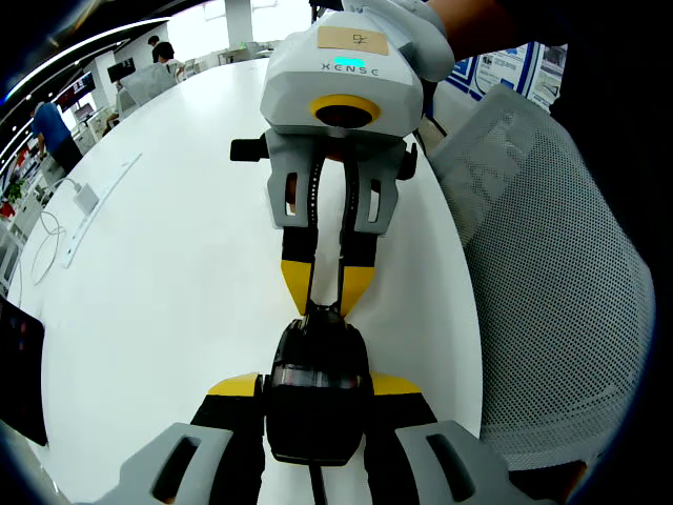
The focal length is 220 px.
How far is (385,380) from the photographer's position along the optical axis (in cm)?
8.8

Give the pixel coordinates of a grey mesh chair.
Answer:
(547, 274)

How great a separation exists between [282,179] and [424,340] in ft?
0.547

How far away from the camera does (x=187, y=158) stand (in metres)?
0.298

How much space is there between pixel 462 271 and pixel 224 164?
0.340 metres

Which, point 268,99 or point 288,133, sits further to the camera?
point 288,133

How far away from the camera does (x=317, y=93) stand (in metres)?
0.066

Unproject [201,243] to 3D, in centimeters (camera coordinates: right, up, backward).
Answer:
(-13.0, 2.3, -21.1)

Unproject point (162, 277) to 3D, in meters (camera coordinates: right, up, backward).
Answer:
(-0.168, -0.012, -0.188)

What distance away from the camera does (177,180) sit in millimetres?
267

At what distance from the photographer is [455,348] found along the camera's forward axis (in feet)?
0.545

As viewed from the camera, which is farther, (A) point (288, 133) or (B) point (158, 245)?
(B) point (158, 245)

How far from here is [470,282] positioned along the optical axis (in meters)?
0.200

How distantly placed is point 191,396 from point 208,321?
0.224 ft

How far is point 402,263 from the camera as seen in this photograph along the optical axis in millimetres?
208

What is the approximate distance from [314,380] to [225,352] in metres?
0.113

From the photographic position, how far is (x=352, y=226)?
0.139 metres

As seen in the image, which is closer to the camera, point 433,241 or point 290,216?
point 290,216
